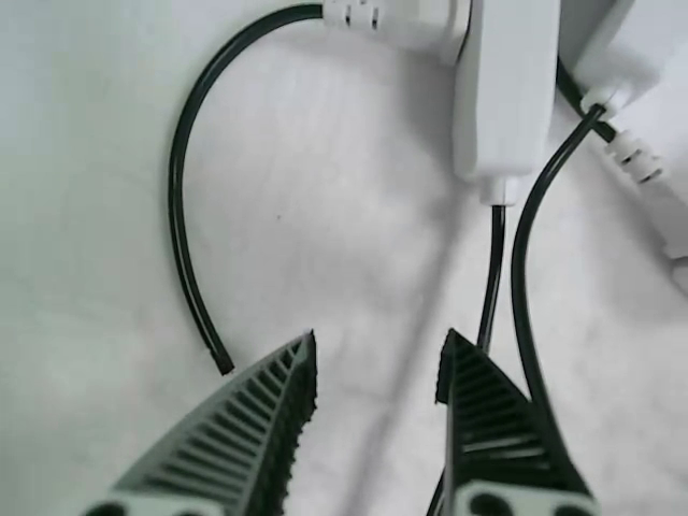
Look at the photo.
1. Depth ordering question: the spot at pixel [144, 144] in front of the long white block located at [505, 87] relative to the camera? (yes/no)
no
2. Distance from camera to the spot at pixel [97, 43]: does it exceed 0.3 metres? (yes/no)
no
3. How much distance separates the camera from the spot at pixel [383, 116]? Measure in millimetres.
150 millimetres.
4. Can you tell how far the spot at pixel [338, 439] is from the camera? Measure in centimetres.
That's 15.7 centimetres.
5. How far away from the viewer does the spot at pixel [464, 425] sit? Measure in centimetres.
Close to 9.2 centimetres.
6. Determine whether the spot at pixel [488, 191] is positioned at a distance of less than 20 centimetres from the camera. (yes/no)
yes
